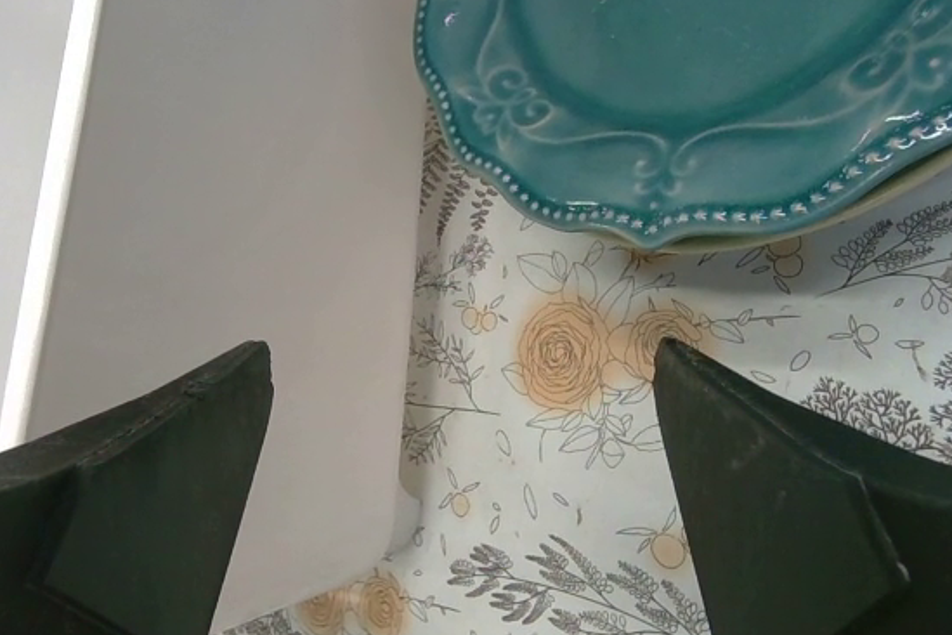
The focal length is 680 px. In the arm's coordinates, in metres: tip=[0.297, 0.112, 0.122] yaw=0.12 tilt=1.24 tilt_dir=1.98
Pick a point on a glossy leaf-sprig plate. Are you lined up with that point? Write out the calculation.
Glossy leaf-sprig plate: at (678, 44)
Spot straight below the gripper: (670, 392)
Error right in the image: about 0.034 m
Error up in the image: about 0.093 m
Image right, in the arm's axes = (cos(yaw), sin(yaw)) = (cos(0.12), sin(0.12)) = (0.993, 0.120)
Image up, in the arm's axes = (-sin(yaw), cos(yaw)) = (-0.120, 0.993)
Move = error right * image right + error up * image up = 0.034 * (0.993, 0.120) + 0.093 * (-0.120, 0.993) = (0.023, 0.096) m
New position = tip + move = (0.297, 0.112) + (0.023, 0.096) = (0.320, 0.208) m
Distance to move = sqrt(0.023^2 + 0.096^2) = 0.099 m
Lined up (within 0.02 m)? 0.099 >= 0.02, so no
